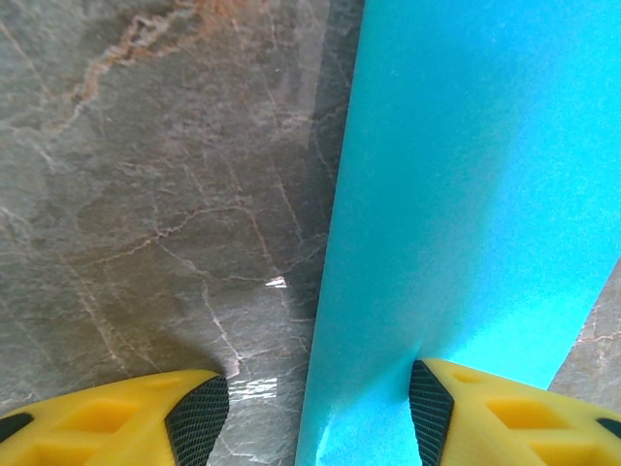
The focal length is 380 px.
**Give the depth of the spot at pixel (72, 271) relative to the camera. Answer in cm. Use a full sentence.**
Along the camera's viewing axis, the spot at pixel (72, 271) is 6.7 centimetres out.

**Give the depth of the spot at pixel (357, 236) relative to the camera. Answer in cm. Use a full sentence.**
Along the camera's viewing axis, the spot at pixel (357, 236) is 7.6 centimetres out.

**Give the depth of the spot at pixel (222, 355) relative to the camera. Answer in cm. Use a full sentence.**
Along the camera's viewing axis, the spot at pixel (222, 355) is 8.5 centimetres out.

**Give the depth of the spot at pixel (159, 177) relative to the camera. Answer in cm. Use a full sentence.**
Along the camera's viewing axis, the spot at pixel (159, 177) is 6.3 centimetres out.

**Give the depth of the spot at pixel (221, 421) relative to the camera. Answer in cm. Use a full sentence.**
Along the camera's viewing axis, the spot at pixel (221, 421) is 9.3 centimetres out.

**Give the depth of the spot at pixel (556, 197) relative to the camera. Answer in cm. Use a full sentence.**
Along the camera's viewing axis, the spot at pixel (556, 197) is 8.6 centimetres out.

